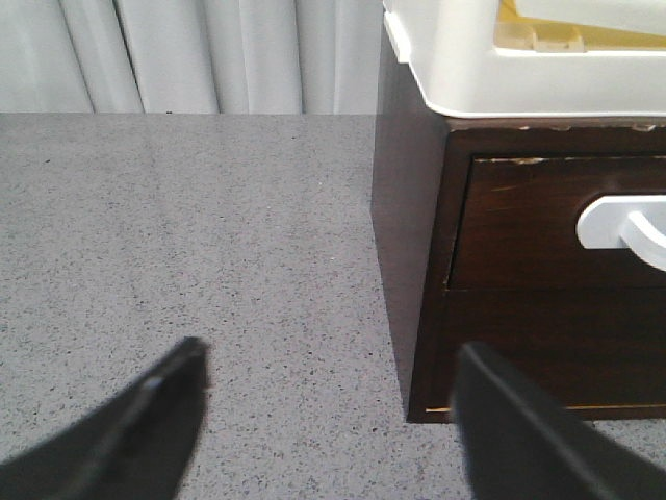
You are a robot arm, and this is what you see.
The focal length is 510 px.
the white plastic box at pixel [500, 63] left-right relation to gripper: Right.
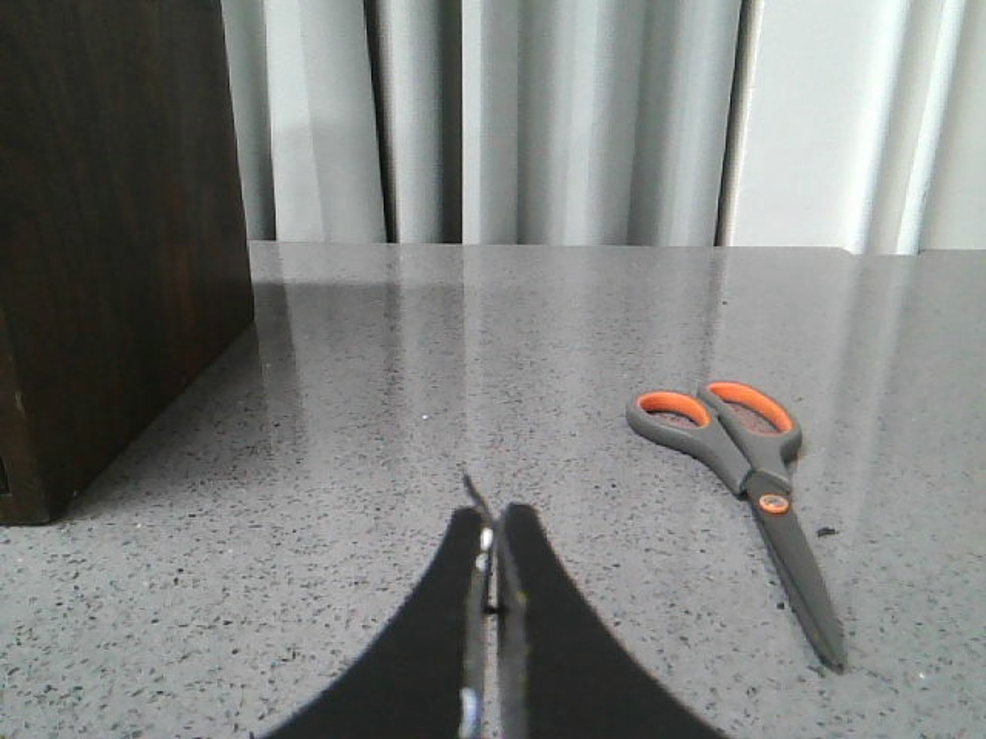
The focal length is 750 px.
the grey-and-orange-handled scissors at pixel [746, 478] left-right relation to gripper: Right.
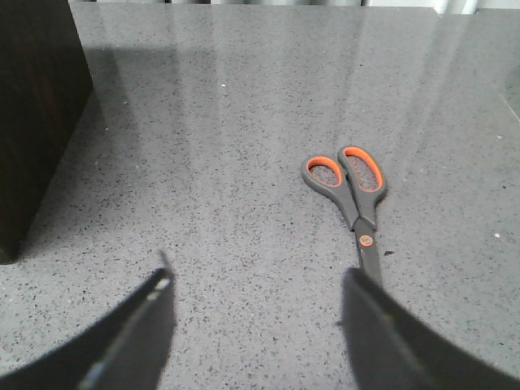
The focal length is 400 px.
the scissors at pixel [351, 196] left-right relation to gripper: Right.
